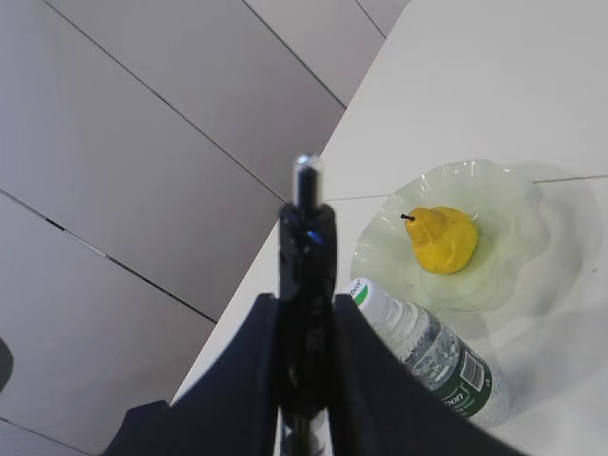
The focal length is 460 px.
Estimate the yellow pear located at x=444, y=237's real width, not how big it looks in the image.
Around 7.0 cm across.
